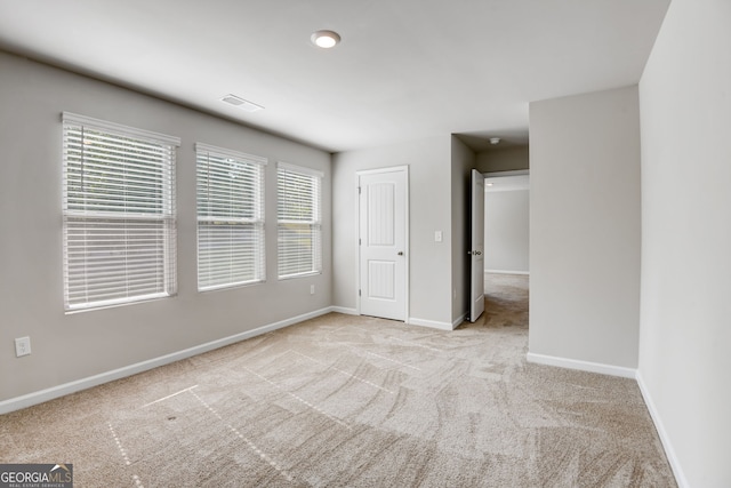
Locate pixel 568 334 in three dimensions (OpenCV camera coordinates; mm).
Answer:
(1880, 837, 3182)

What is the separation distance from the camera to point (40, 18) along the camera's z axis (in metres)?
2.00

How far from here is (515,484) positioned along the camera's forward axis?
5.59ft

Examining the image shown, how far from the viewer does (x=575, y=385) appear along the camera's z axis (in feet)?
9.23

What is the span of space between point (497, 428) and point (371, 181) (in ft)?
11.8

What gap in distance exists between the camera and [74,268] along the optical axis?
8.84ft

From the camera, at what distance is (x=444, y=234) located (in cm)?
445

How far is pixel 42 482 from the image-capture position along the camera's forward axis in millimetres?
1770

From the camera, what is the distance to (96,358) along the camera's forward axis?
2.81 metres

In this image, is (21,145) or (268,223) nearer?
(21,145)

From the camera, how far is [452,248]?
443 centimetres

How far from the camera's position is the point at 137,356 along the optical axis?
3061 millimetres

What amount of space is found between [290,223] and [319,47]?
269cm

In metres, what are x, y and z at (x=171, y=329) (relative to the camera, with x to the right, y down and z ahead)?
(-1.87, 0.83, 3.32)

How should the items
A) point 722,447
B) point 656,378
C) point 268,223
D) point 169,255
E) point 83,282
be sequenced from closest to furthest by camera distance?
point 722,447 → point 656,378 → point 83,282 → point 169,255 → point 268,223

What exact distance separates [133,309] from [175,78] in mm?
1996

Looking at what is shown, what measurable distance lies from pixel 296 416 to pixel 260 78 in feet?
8.52

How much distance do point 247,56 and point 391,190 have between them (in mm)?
2762

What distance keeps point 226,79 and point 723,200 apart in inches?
123

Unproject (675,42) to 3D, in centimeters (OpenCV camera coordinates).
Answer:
(169, -110, 187)

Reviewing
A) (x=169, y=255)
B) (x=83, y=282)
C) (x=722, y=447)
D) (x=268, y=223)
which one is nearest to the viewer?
(x=722, y=447)

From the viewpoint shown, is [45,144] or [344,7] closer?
[344,7]

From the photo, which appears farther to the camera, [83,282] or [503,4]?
[83,282]
